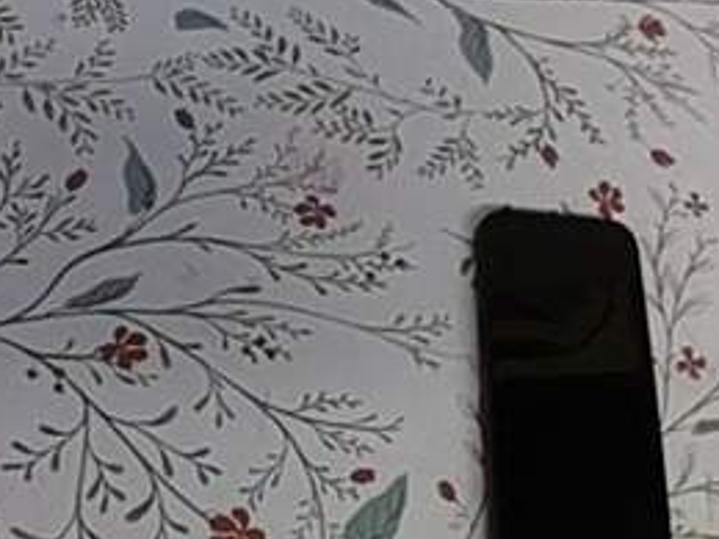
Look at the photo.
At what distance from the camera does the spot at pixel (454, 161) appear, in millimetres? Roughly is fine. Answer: 386
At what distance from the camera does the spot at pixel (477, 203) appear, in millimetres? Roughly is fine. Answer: 382
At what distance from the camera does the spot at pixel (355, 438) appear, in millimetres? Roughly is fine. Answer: 337
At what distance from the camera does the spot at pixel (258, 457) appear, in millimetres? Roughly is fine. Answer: 327
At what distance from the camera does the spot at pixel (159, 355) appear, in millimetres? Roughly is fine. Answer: 332
